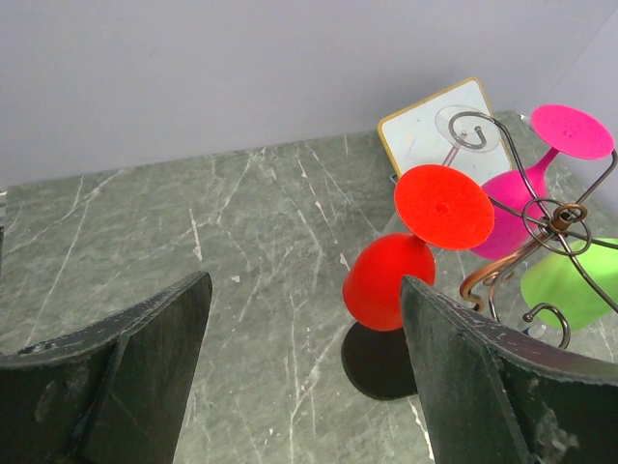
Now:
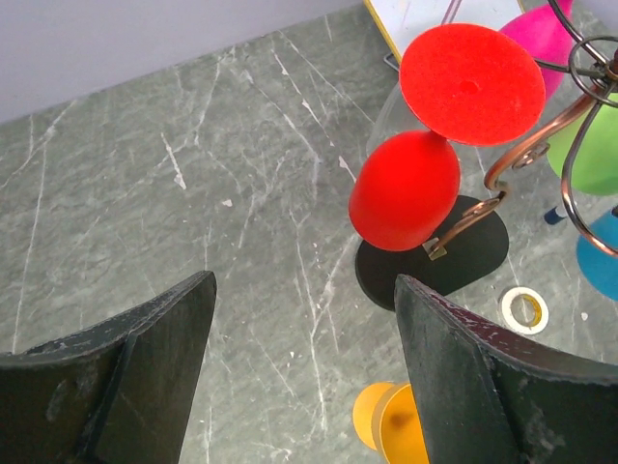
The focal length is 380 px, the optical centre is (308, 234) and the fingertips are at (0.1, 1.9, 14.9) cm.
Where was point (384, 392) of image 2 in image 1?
out of view
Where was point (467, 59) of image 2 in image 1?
[443, 190]
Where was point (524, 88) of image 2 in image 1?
[480, 216]
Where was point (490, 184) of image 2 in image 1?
[463, 293]
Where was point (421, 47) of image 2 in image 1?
[411, 176]
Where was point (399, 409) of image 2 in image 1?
out of view
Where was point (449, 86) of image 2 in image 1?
[428, 205]
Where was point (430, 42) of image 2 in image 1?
[418, 173]
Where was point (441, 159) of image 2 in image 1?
[421, 258]
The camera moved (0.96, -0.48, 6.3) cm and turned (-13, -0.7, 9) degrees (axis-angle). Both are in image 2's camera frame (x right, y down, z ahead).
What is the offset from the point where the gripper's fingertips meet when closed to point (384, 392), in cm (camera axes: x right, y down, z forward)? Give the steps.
Match in image 1: out of view, so can't triangulate
Depth ≈ 32.0 cm
Right of the camera = (x - centre x) × depth / focal length = (384 - 308) × 32.0 / 380 = 6.4 cm
Down from the camera = (y - centre y) × depth / focal length = (392 - 234) × 32.0 / 380 = 13.3 cm
Offset = (right, down, depth) - fingertips = (6.4, 13.3, 32.0) - (0.1, 1.9, 14.9) = (6.3, 11.4, 17.1) cm
Would the fingertips close on that exact spot? no
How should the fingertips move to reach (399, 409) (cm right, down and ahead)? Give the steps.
Match in image 1: out of view, so can't triangulate
Depth ≈ 30.9 cm
Right of the camera = (x - centre x) × depth / focal length = (399 - 308) × 30.9 / 380 = 7.4 cm
Down from the camera = (y - centre y) × depth / focal length = (409 - 234) × 30.9 / 380 = 14.2 cm
Offset = (right, down, depth) - fingertips = (7.4, 14.2, 30.9) - (0.1, 1.9, 14.9) = (7.3, 12.3, 16.0) cm
Would the fingertips close on that exact spot? no
